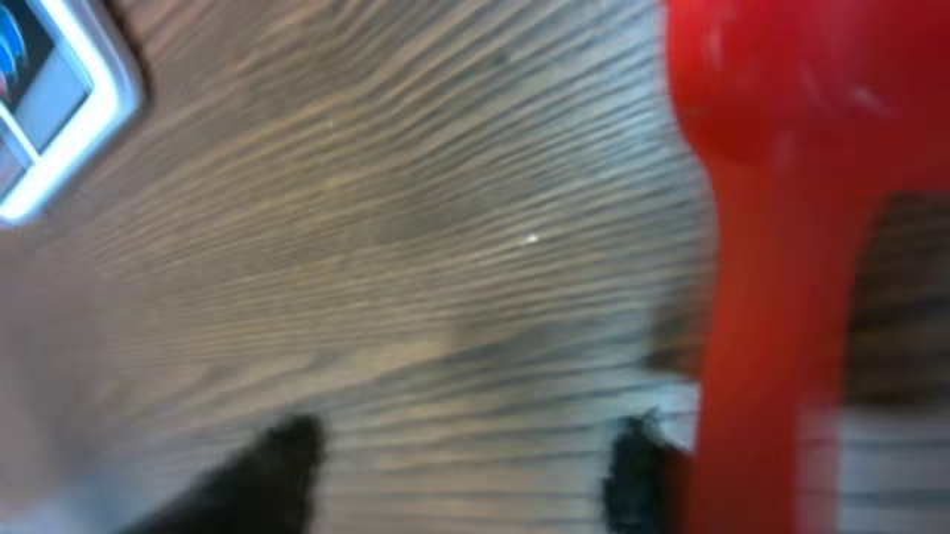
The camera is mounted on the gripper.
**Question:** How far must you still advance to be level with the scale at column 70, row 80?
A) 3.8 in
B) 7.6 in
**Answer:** A) 3.8 in

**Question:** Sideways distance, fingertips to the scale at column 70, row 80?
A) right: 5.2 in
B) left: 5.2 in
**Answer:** B) left: 5.2 in

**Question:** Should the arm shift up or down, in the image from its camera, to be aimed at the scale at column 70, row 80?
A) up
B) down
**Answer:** A) up

